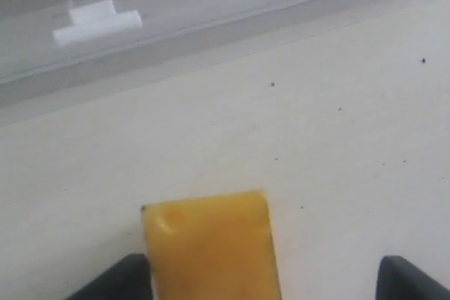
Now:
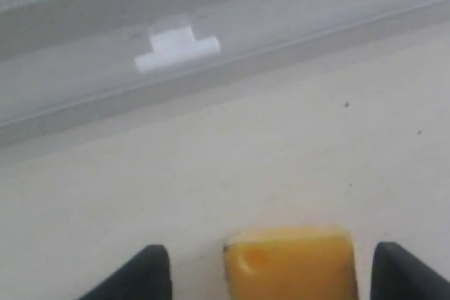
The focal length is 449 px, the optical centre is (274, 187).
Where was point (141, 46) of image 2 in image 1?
[61, 20]
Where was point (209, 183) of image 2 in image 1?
[137, 159]
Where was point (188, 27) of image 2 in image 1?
[110, 1]
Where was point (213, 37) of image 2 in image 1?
[135, 12]
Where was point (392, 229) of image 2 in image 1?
[315, 198]
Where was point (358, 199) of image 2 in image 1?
[283, 172]
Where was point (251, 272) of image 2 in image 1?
[169, 230]
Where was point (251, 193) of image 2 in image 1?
[178, 168]
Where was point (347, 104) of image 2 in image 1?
[272, 84]
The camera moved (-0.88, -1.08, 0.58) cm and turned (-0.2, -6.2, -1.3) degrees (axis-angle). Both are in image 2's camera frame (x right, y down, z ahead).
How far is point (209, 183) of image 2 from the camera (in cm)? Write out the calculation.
Same point in image 1: (137, 159)
Lens distortion: small
With the camera's turn undone = (137, 159) rotated by (0.2, 6.2, 1.3) degrees = (189, 156)
Parallax in y = 156 - 183 = -27 px
Pixels from centre = 156 - 187 = -31 px
Depth = (focal length × move down - pixels from centre × move ahead) / parallax = (449 × (-1.08) - (-31) × 0.58) / (-27) = (-484.92 - (-17.98)) / (-27) = -466.94 / (-27) = 17.3 cm
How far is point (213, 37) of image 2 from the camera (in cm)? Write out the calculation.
Same point in image 1: (135, 12)
Lens distortion: small
With the camera's turn undone = (135, 12) rotated by (0.2, 6.2, 1.3) degrees = (190, 12)
Parallax in y = 12 - 37 = -25 px
Pixels from centre = 12 - 187 = -175 px
Depth = (focal length × move down - pixels from centre × move ahead) / parallax = (449 × (-1.08) - (-175) × 0.58) / (-25) = (-484.92 - (-101.5)) / (-25) = -383.42 / (-25) = 15.3 cm
